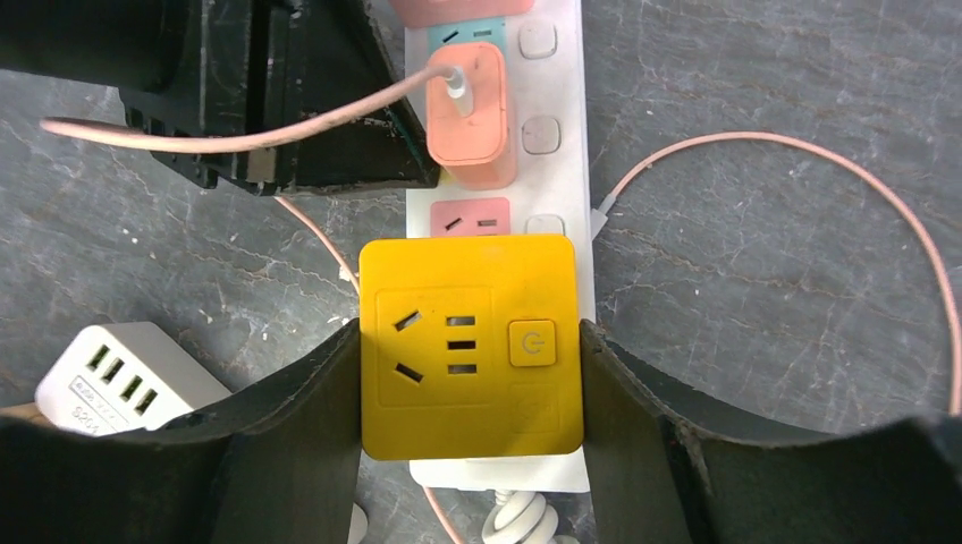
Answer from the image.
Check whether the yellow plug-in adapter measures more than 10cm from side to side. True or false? false
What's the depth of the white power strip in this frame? That's 20.4cm.
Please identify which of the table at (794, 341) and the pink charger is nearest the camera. The pink charger is in front.
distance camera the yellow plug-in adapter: 12.6cm or so.
